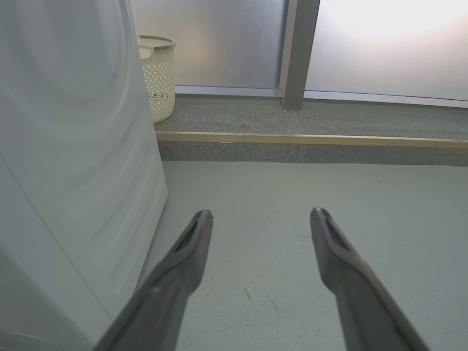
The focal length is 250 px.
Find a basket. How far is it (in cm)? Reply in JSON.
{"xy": [162, 59], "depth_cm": 75.8}
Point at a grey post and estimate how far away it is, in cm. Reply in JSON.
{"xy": [290, 80], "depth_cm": 101.1}
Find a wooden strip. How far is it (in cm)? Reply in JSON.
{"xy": [164, 135], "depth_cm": 87.6}
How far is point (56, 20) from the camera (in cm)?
26.9
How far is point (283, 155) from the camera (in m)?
0.96
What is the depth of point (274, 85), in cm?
116.2
